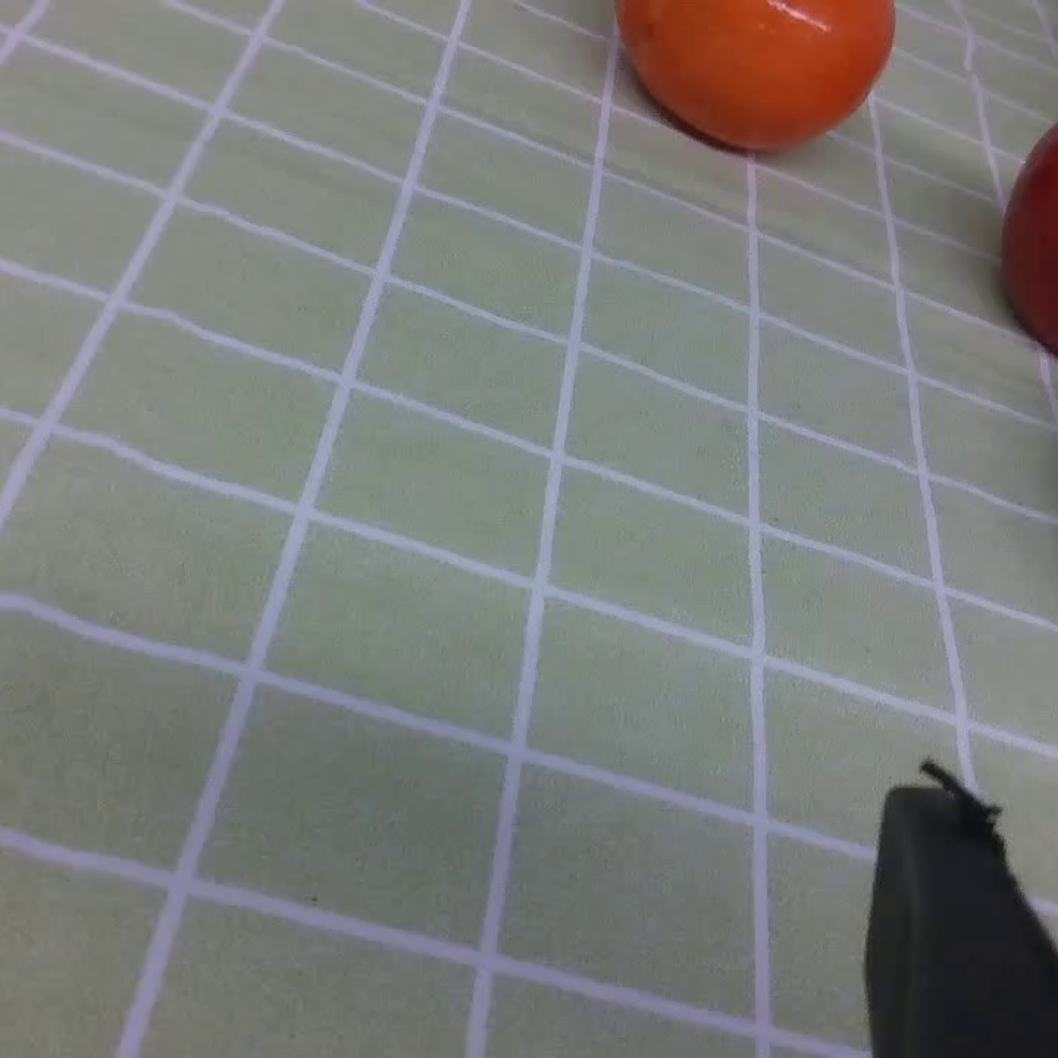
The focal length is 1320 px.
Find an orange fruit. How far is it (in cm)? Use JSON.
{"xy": [760, 68], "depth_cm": 36.4}
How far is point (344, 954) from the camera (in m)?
0.193
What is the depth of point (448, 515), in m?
0.259
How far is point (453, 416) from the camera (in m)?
0.278
